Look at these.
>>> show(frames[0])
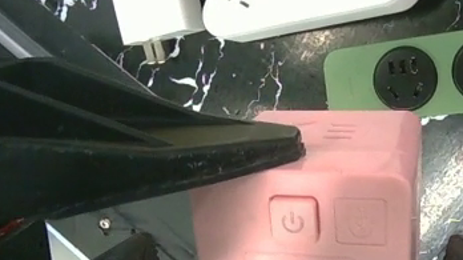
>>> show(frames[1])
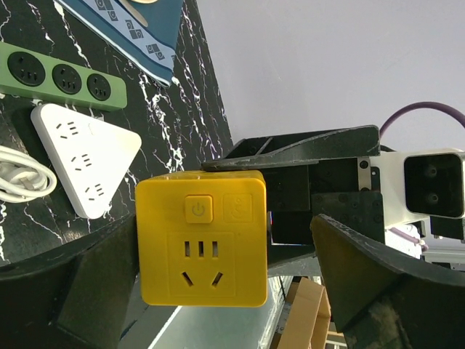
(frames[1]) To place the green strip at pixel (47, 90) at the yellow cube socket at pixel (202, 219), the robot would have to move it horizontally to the right in the image.
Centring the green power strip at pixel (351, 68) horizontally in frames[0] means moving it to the left.
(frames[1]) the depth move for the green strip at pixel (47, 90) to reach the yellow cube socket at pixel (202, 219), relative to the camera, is closer
